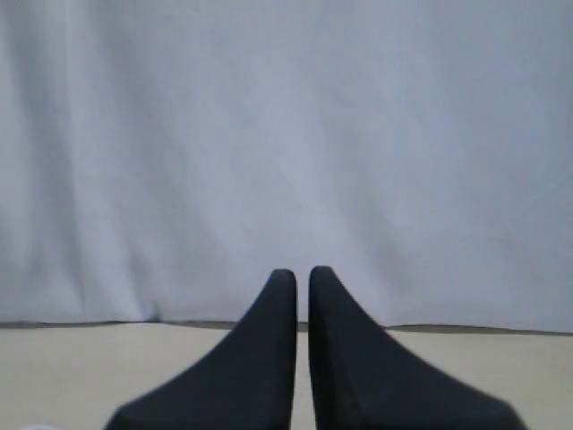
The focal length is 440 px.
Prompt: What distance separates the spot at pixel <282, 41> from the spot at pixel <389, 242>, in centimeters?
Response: Straight line: 34.6 centimeters.

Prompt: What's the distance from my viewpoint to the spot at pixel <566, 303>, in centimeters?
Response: Its depth is about 69.3 centimeters.

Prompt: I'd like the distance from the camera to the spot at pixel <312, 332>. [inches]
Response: Roughly 4.0 inches from the viewpoint.

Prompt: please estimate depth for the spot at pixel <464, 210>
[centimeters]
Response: 67.2 centimeters, roughly.

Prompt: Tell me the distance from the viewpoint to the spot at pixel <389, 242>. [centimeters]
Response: Somewhere near 69.8 centimeters.

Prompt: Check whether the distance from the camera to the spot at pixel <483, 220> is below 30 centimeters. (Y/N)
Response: N

